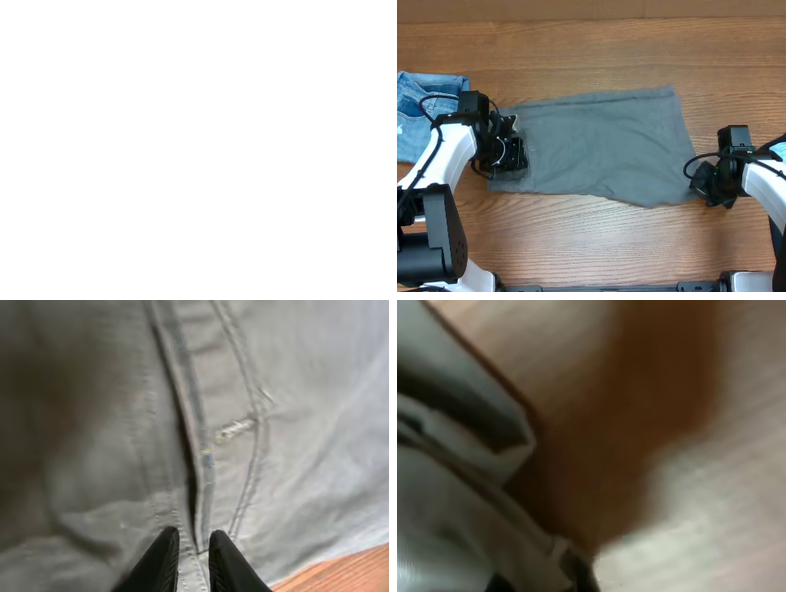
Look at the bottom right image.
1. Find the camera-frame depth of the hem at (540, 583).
approx. 8.6 centimeters
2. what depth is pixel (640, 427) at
approx. 8.4 centimeters
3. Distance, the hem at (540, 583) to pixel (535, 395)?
approx. 3.5 centimeters
